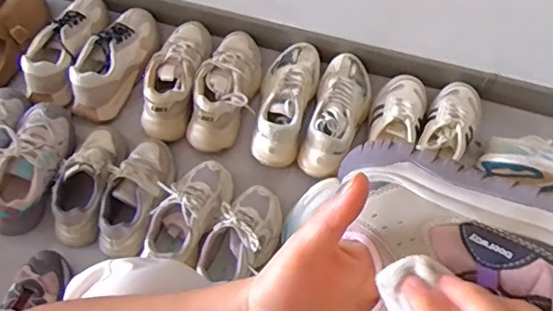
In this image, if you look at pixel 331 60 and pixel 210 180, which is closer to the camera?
pixel 210 180

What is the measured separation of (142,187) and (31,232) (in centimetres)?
22.0

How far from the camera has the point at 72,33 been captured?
981 mm

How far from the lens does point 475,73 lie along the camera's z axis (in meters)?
1.033

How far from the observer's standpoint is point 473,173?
12.32 inches

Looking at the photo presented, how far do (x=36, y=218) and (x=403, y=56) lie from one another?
74.0 cm

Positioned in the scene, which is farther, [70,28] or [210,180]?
[70,28]

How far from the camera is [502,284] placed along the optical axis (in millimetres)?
276

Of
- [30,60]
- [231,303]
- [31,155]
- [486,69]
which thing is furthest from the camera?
[486,69]

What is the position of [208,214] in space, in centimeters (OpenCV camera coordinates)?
(-11.2, 9.7, 85.5)

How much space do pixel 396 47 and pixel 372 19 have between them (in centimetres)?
7.6

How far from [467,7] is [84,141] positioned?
2.364 feet

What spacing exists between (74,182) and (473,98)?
74.1 cm

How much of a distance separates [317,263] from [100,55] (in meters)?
0.813

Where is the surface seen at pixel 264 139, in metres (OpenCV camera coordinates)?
(-0.020, -0.028, 0.897)

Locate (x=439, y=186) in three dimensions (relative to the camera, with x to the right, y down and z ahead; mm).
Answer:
(96, 18, 312)

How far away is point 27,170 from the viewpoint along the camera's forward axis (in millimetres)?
850

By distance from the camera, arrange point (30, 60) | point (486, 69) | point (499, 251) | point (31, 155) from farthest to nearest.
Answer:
point (486, 69) > point (30, 60) > point (31, 155) > point (499, 251)

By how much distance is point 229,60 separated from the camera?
3.200 ft

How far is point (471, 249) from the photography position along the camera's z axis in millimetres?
284

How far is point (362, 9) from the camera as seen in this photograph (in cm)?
100.2

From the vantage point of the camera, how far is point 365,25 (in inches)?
40.43

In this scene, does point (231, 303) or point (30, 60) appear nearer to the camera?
point (231, 303)
